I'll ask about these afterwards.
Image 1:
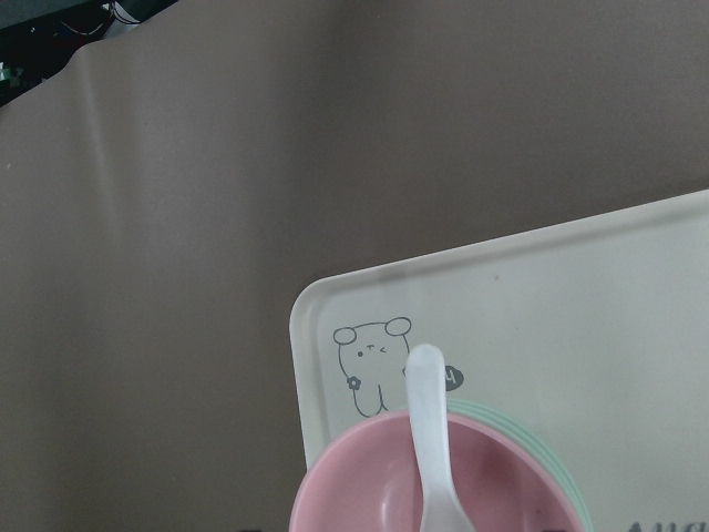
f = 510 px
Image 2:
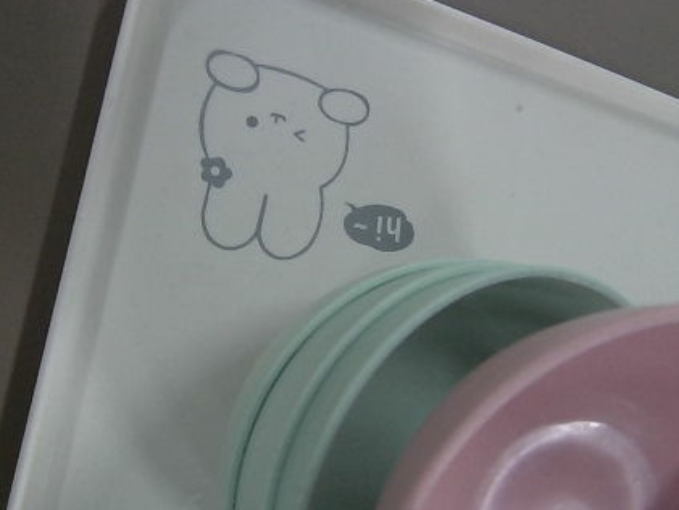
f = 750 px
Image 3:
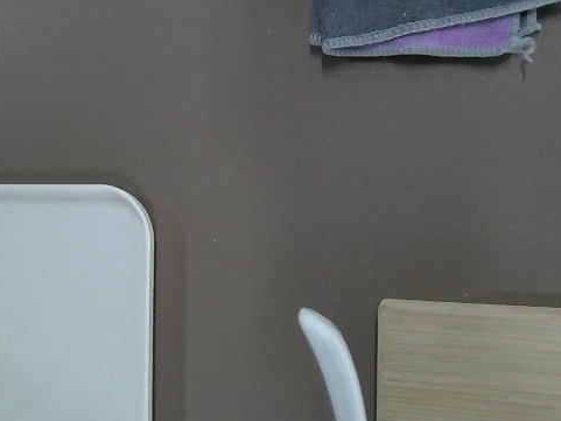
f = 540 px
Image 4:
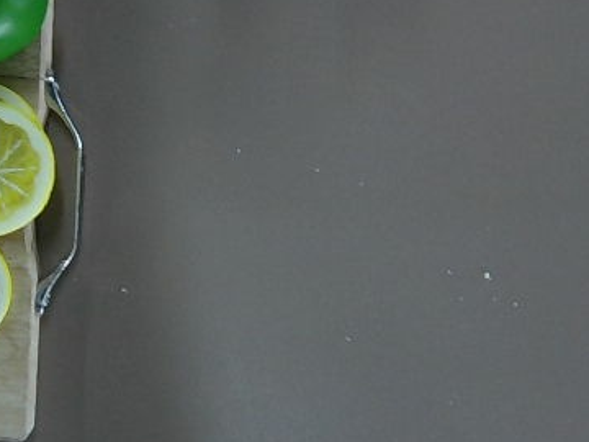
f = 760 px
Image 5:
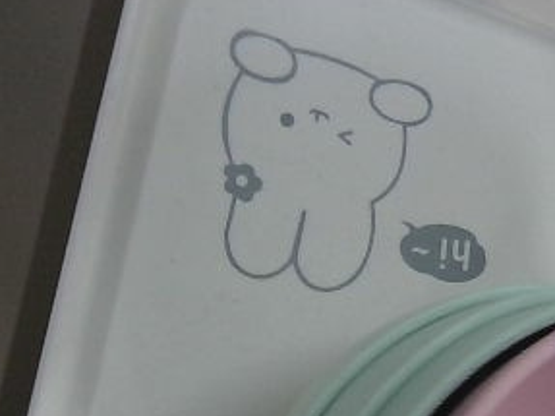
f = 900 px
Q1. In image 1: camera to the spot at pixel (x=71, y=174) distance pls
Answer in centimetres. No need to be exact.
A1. 52 centimetres

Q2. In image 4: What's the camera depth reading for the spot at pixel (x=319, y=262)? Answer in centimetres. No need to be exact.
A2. 37 centimetres

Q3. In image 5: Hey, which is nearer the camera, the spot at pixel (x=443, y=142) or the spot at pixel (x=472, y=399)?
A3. The spot at pixel (x=472, y=399)

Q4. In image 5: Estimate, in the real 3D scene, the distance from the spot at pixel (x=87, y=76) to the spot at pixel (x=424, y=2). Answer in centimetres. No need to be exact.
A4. 10 centimetres

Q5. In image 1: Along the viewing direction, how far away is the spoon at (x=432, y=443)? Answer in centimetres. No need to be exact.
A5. 26 centimetres

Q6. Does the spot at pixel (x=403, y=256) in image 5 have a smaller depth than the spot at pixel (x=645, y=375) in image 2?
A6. No

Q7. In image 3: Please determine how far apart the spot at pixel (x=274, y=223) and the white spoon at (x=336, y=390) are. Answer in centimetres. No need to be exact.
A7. 15 centimetres

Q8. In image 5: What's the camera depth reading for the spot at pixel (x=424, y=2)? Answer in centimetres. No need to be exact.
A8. 26 centimetres

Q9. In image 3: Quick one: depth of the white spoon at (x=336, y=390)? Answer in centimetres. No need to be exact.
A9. 19 centimetres

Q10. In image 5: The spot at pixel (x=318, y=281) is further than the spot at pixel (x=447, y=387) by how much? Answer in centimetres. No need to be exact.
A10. 8 centimetres

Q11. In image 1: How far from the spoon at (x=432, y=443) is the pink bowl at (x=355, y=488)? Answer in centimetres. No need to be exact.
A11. 5 centimetres

